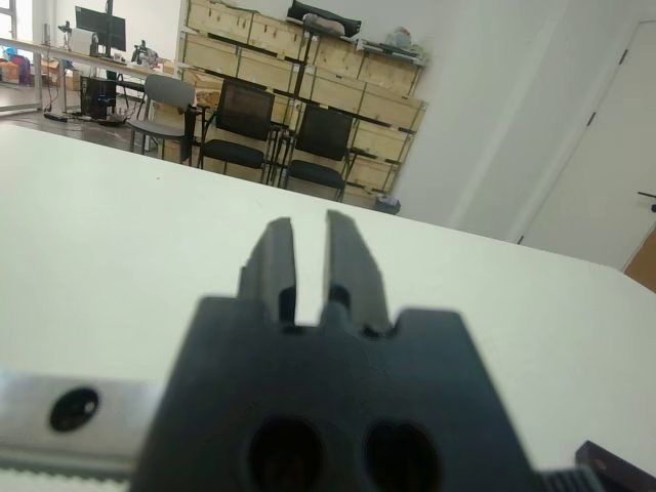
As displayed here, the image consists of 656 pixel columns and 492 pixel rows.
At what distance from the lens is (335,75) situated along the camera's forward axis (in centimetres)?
218.8

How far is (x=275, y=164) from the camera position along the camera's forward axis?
2247 millimetres

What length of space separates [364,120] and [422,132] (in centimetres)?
49.4

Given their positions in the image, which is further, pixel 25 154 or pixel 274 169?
pixel 274 169

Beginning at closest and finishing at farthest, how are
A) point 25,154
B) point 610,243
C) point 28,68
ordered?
point 25,154
point 610,243
point 28,68

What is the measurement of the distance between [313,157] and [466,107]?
3.943 ft

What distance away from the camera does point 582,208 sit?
1906 mm

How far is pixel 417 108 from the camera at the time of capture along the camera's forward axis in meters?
2.335

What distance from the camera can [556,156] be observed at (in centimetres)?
211.1

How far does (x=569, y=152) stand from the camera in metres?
2.083

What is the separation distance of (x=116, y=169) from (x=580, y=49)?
9.092 feet

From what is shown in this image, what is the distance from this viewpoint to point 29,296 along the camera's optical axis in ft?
0.734

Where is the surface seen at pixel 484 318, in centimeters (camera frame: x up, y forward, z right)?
(-8.4, 35.7, 20.6)

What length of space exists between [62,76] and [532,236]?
4.216 m

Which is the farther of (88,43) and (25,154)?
(88,43)

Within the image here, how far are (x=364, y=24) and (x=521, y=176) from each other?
161.6cm

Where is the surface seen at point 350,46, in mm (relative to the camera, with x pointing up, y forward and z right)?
(1470, 2208, 293)

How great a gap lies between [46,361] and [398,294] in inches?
12.35

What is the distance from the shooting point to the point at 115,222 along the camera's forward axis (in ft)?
1.131

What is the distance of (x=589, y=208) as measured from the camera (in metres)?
1.861

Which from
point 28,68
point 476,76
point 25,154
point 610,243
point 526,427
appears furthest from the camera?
point 28,68

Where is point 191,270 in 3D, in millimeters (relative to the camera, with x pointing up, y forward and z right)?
(-22, 301, -118)

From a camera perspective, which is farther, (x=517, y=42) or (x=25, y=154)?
(x=517, y=42)
